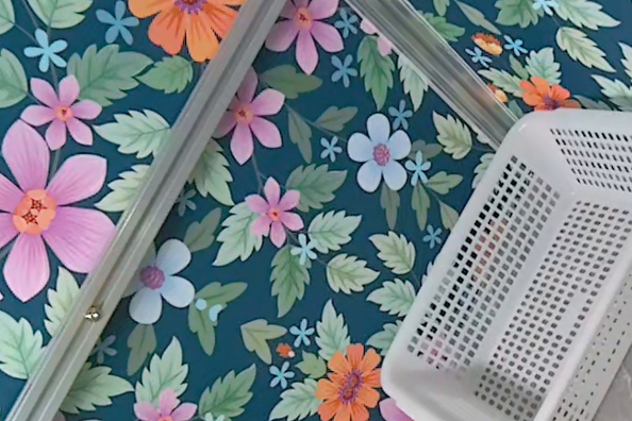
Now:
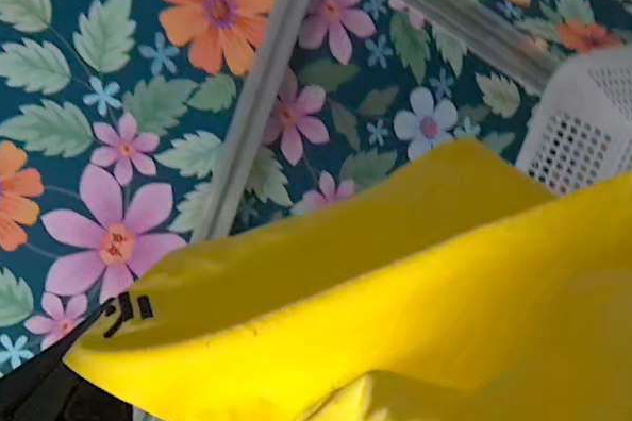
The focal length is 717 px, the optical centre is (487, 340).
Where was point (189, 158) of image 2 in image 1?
[131, 136]
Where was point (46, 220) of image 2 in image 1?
out of view
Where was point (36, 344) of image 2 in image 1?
out of view
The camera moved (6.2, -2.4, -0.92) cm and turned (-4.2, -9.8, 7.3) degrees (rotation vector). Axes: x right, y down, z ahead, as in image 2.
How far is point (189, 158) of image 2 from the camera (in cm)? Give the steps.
Match in image 1: (131, 136)
Lens distortion: small, but non-square pixels can throw off triangulation
Depth ≈ 75.5 cm
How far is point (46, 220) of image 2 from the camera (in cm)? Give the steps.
Match in image 1: out of view, so can't triangulate
Depth ≈ 69.7 cm
